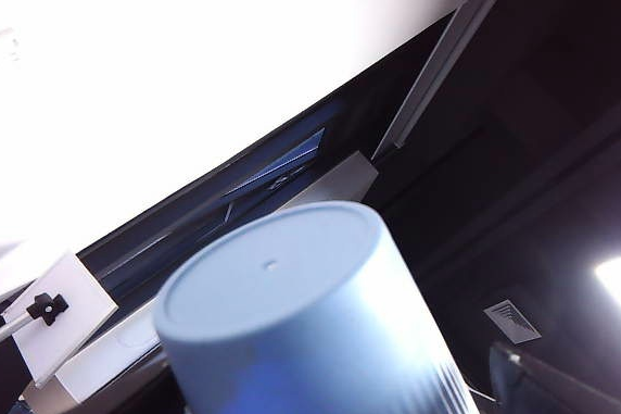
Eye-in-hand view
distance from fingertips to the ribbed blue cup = 41 mm
